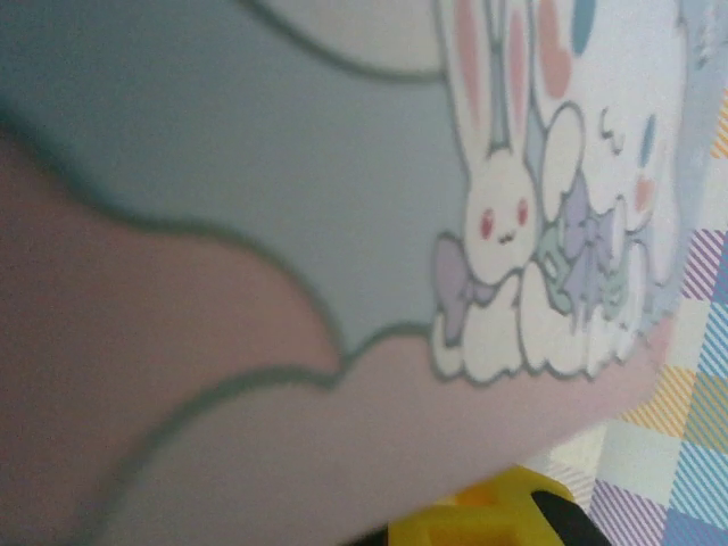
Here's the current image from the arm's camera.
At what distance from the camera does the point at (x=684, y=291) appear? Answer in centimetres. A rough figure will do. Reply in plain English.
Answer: 56 centimetres.
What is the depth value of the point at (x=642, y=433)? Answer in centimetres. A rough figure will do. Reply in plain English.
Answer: Depth: 58 centimetres.
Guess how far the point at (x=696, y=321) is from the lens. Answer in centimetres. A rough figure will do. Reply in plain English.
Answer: That's 55 centimetres.
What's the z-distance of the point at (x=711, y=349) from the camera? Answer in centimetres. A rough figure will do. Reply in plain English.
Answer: It's about 54 centimetres away.
